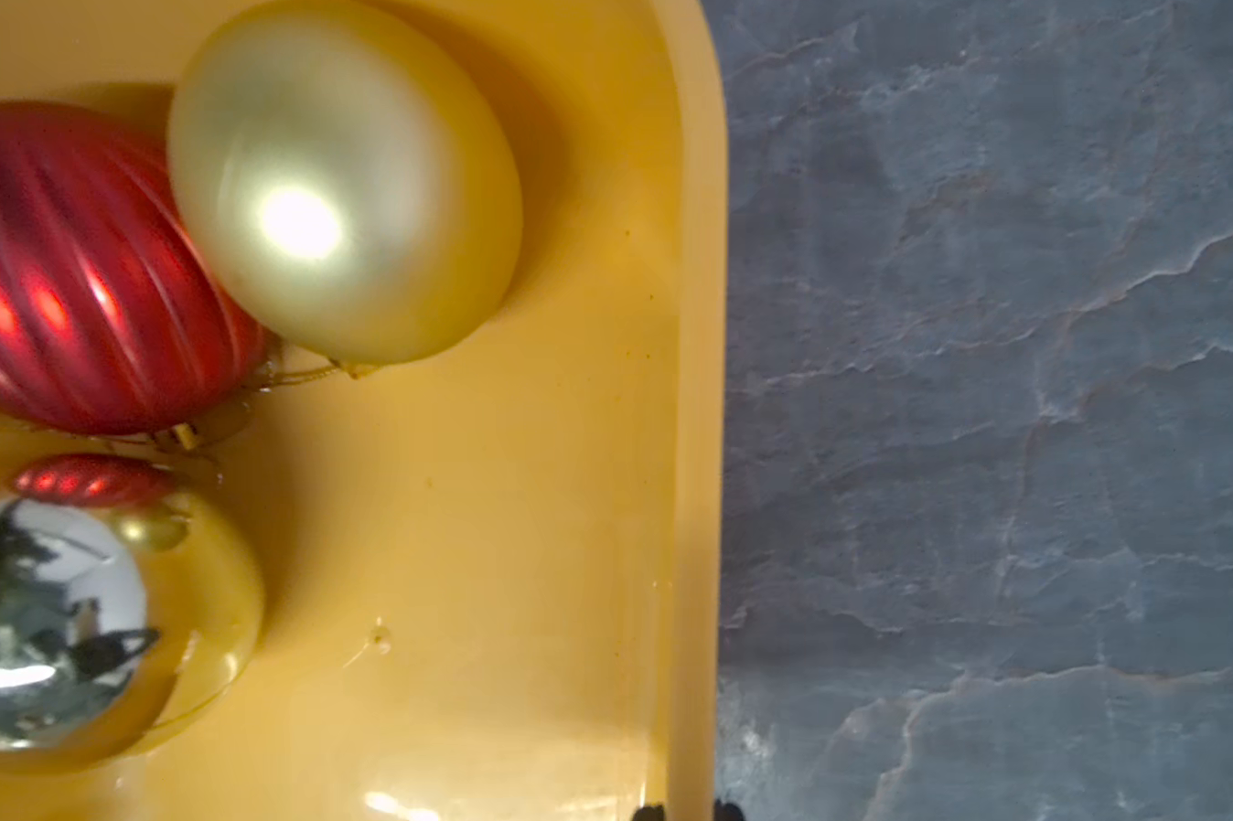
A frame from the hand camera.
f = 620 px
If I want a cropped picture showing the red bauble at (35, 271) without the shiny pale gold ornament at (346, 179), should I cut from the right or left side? right
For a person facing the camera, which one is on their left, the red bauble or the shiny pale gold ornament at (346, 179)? the shiny pale gold ornament
